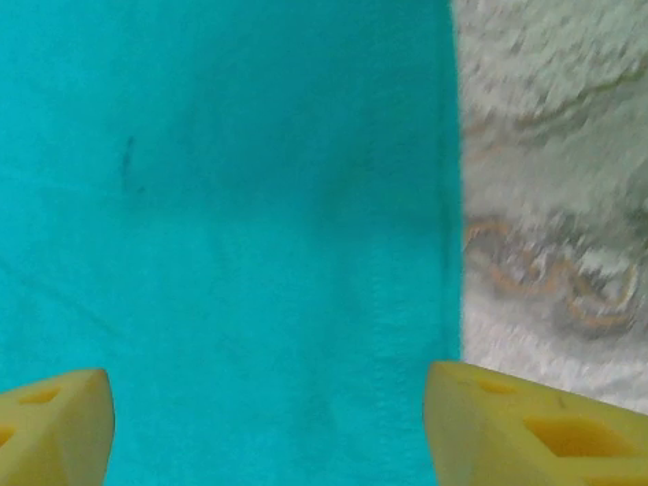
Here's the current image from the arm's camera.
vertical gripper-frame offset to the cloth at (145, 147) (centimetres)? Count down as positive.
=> -1.7
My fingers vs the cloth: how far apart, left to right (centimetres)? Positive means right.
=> -3.4
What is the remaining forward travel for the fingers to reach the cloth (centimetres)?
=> 7.6
